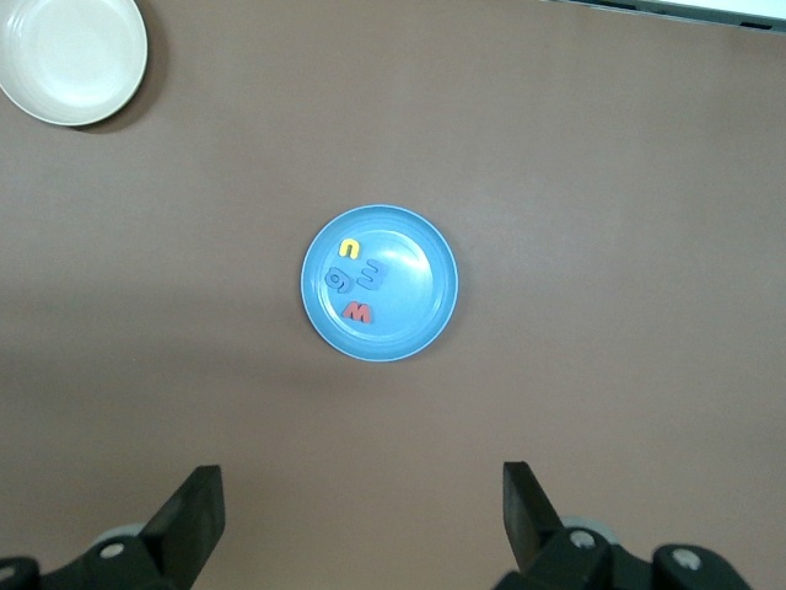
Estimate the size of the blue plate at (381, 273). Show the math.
Real span: about 19.7 cm
Opposite edges: (301, 283), (457, 283)
Apparent span = 457 - 301 = 156 px
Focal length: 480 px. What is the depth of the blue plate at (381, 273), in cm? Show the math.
Distance = focal length * real span / apparent span = 480 * 19.7 / 156 = 60.6 cm
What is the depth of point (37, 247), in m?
0.626
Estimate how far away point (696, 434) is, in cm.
62.8
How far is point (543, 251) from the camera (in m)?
0.615
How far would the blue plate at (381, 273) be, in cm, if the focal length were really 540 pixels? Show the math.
Distance = focal length * real span / apparent span = 540 * 19.7 / 156 = 68.2 cm
